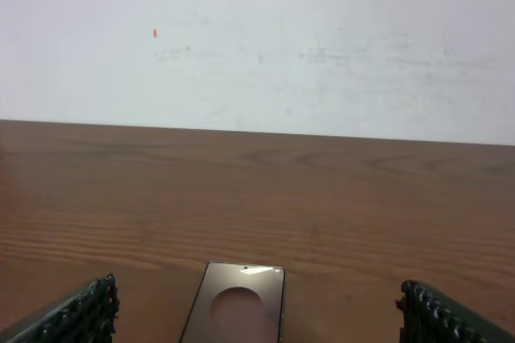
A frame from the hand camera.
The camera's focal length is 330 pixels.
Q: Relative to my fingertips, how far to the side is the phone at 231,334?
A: Left 1.1 inches
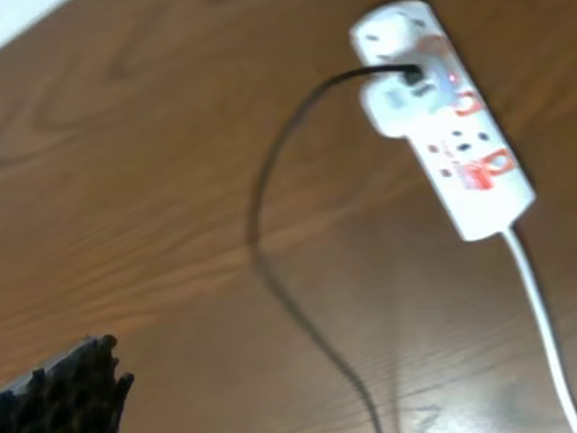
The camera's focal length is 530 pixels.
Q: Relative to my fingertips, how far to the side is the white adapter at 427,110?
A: Right 2.1 inches
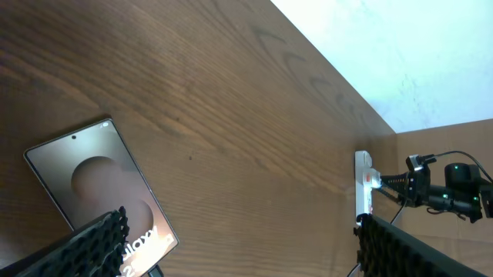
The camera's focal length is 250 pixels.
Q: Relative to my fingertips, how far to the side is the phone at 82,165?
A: Left 6.1 inches
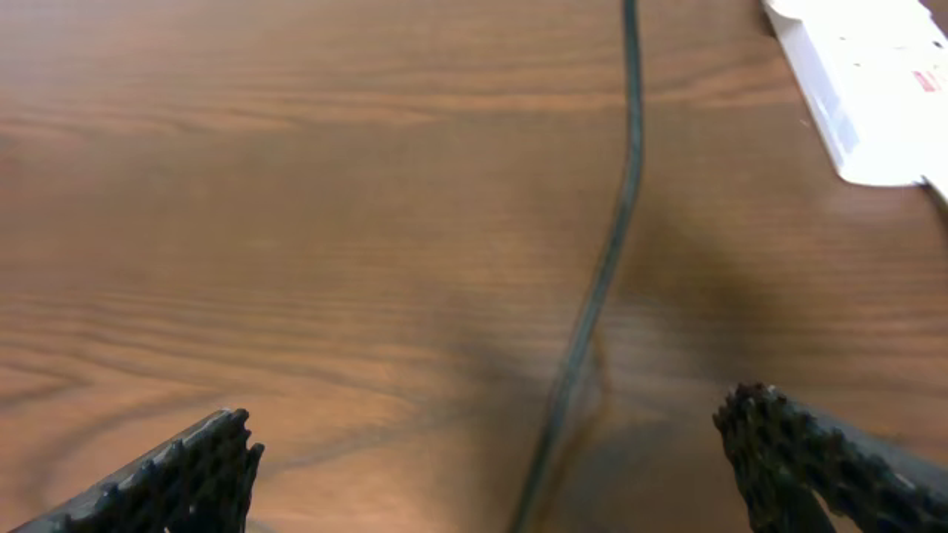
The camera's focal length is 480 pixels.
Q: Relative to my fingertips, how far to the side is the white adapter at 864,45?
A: Right 7.9 inches
